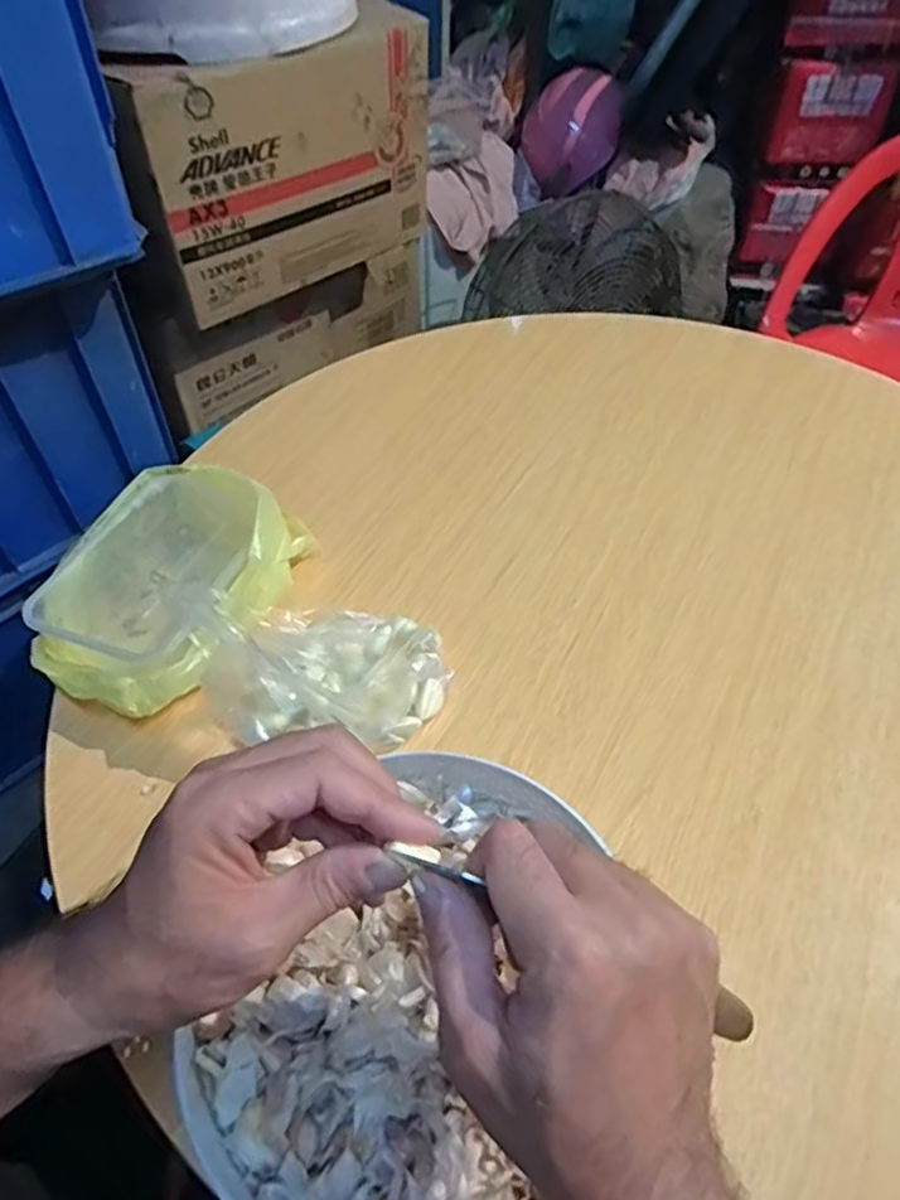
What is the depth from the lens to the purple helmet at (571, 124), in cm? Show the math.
Opposite edges: (572, 68), (571, 194)
Real size across the line of sight ~ 23.8 cm
Size in the image = sqrt((572 - 571)**2 + (194 - 68)**2) = 126 px
Focal length ~ 720 px
Depth = focal length * real size / size in the image = 720 * 23.8 / 126 = 136.0 cm
